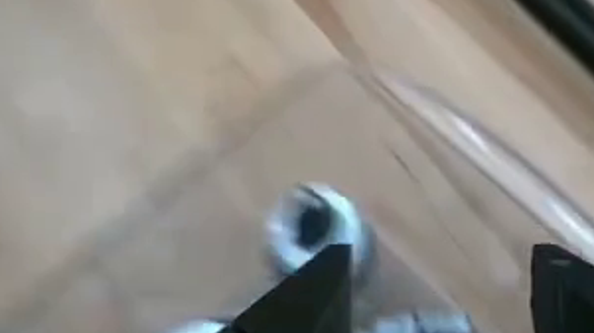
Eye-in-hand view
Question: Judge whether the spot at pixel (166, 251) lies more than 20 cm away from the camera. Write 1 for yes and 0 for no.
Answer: 1

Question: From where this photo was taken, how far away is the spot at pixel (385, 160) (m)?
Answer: 0.306 m

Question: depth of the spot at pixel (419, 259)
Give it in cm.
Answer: 28.5 cm

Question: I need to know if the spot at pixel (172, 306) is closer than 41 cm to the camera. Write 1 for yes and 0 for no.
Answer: 1

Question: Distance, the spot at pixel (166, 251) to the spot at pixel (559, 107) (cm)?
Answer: 20.2 cm

